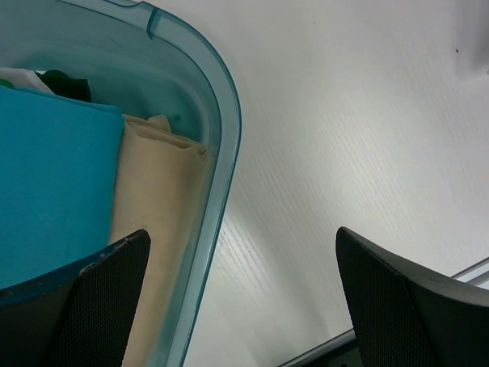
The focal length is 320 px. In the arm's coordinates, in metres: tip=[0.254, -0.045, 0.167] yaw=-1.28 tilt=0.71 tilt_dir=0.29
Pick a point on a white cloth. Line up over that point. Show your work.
White cloth: at (20, 77)
Going straight down, the gripper lands at: (241, 186)
Gap right in the image ~ -0.166 m
Gap up in the image ~ 0.091 m
Image right, in the arm's axes = (cos(yaw), sin(yaw)) = (cos(-1.28), sin(-1.28)) = (0.287, -0.958)
Image up, in the arm's axes = (-sin(yaw), cos(yaw)) = (0.958, 0.287)
Move = gap right * image right + gap up * image up = -0.166 * (0.287, -0.958) + 0.091 * (0.958, 0.287) = (0.040, 0.185) m
New position = tip + move = (0.254, -0.045) + (0.040, 0.185) = (0.294, 0.140) m
Distance to move = sqrt(0.040**2 + 0.185**2) = 0.189 m
Lined up before the move (within 0.02 m)? 0.189 >= 0.02, so no
